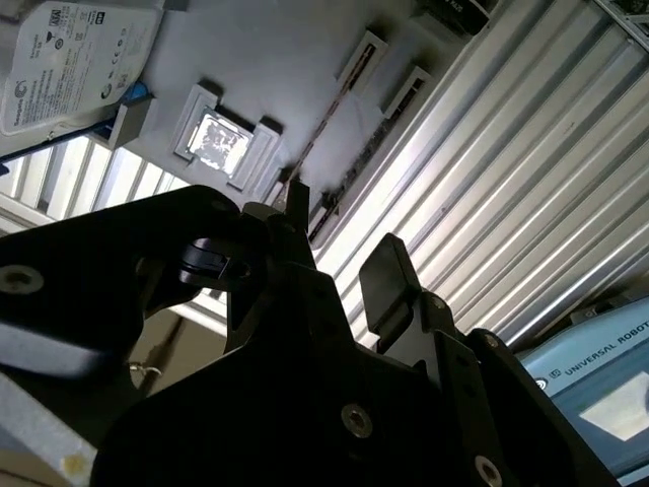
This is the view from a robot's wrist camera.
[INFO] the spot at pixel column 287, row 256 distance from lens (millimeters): 103
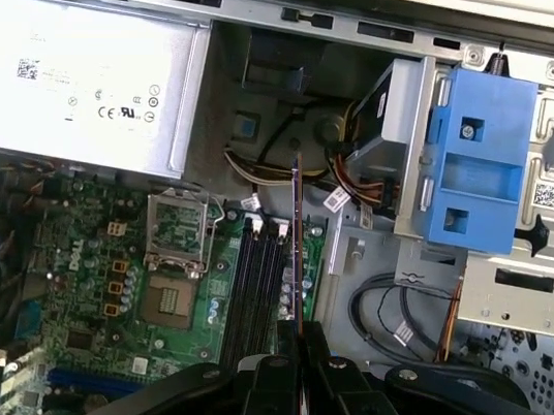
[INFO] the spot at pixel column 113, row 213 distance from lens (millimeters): 340
